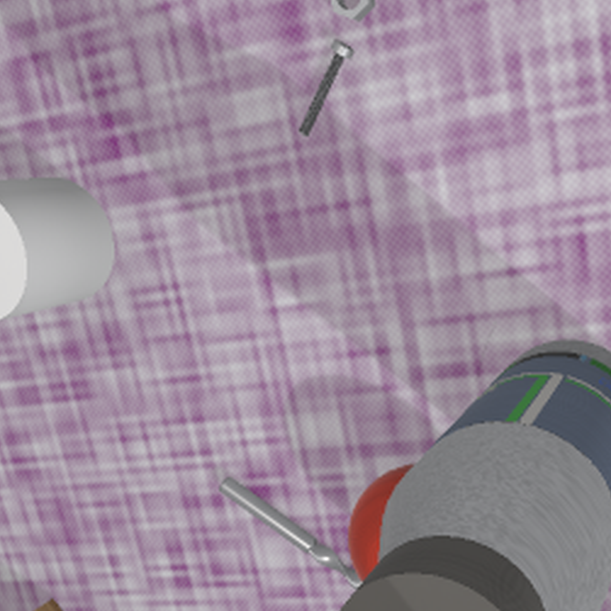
[request] For my depth test, please say which of the bottle at (495, 551) and the spot at pixel (378, 349) is the farther object.
[reply] spot at pixel (378, 349)
[request] For my depth test, please say which of the cylinder at (10, 247) and the spot at pixel (578, 463) is the farther object.
[reply] cylinder at (10, 247)
[request] For my depth test, please say which of the spot at pixel (225, 466) and the bolt at (327, 83) is the farther object.
[reply] spot at pixel (225, 466)
[request] For my depth test, please say which of the spot at pixel (561, 232) and the spot at pixel (108, 93) is the farther object.
[reply] spot at pixel (108, 93)
[request] Tell me the distance from the viewpoint to the spot at pixel (251, 422). (in metres) Digits only.
[reply] 0.276
[request] What is the distance between the bolt at (327, 83) and the cylinder at (10, 247), measured point to point, in metres? Digits only.
[reply] 0.091
